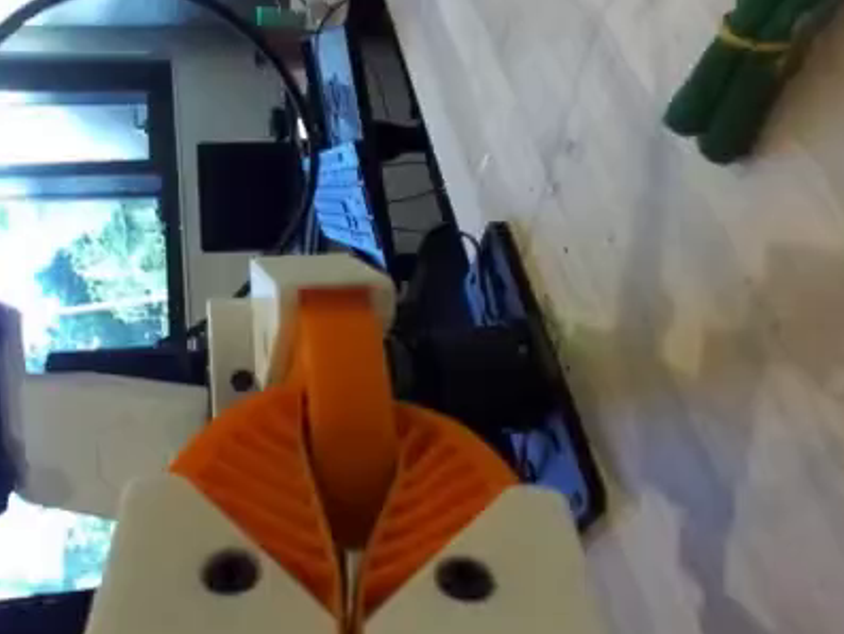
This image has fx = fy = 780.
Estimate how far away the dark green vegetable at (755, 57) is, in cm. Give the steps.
Real span ≈ 2.9 cm
Edges: (717, 34), (788, 77)
Apparent span = √((788 - 717)² + (77 - 34)²) = 83 px
Depth = focal length · real span / apparent span = 780 · 2.9 / 83 = 27.3 cm
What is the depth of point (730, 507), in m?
0.309
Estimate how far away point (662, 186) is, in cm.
34.5
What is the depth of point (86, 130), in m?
3.350
